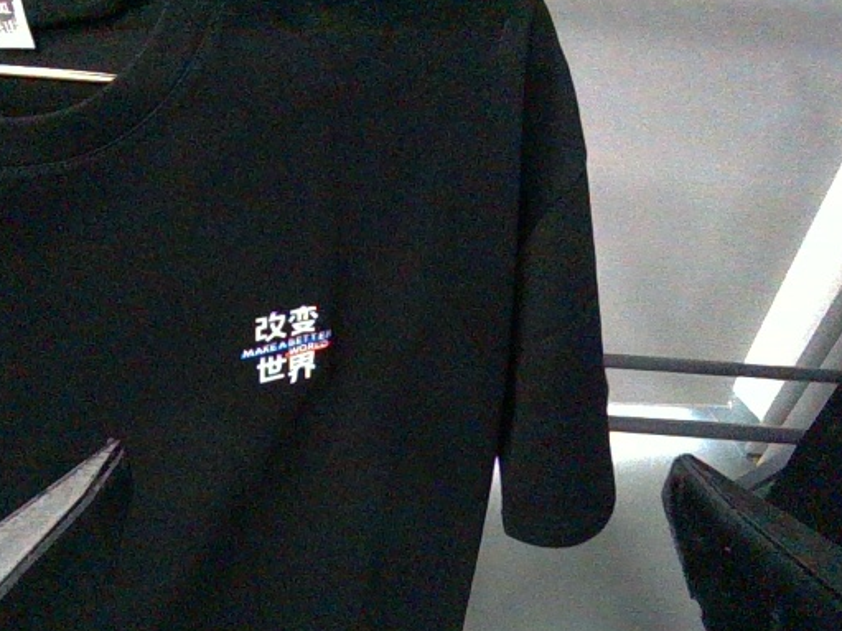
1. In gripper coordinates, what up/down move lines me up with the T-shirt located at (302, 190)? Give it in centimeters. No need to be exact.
down: 2
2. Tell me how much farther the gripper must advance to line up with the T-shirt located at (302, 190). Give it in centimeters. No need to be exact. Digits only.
22
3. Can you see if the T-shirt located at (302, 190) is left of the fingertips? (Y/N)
Y
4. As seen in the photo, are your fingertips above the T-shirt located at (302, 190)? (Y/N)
N
